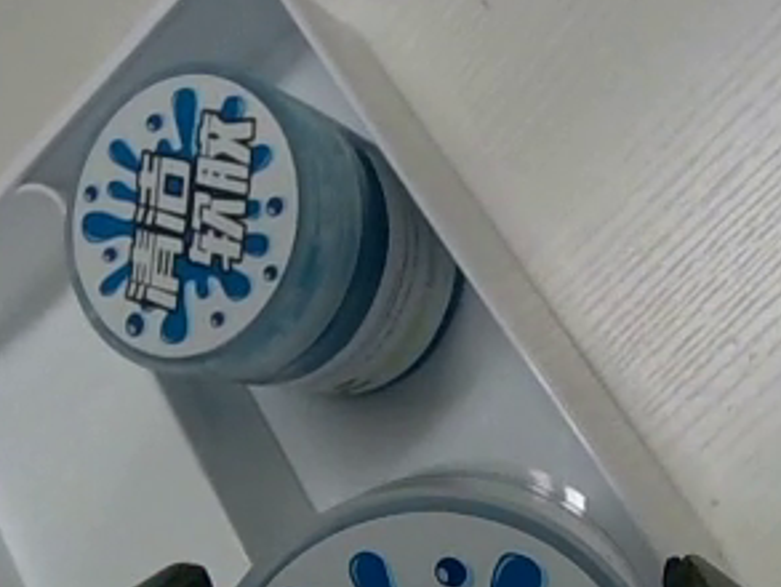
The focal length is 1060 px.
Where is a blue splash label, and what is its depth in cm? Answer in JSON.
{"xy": [190, 190], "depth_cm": 21.5}
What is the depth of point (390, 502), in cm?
13.8
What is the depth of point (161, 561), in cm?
30.5
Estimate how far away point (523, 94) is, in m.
0.266
